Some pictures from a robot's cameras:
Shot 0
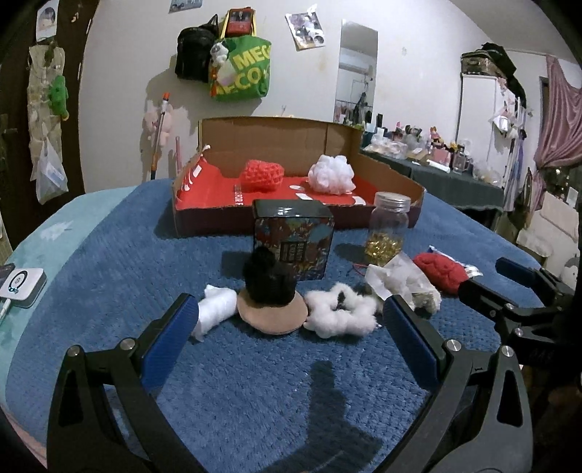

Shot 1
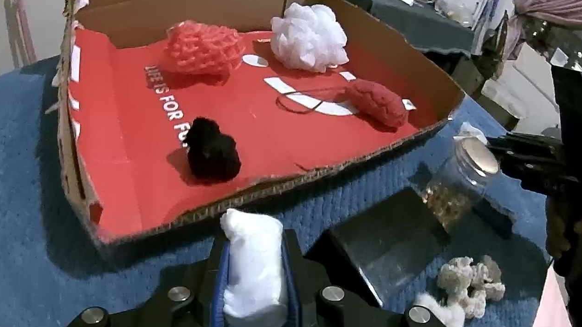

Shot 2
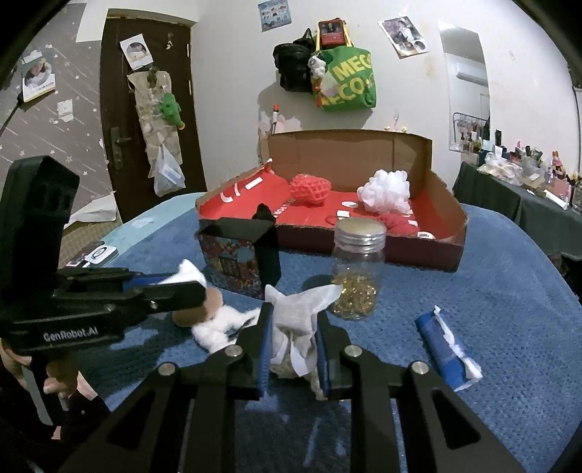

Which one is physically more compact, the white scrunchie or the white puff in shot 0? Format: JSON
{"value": "white scrunchie"}
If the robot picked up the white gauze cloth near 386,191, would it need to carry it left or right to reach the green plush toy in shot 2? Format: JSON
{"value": "left"}
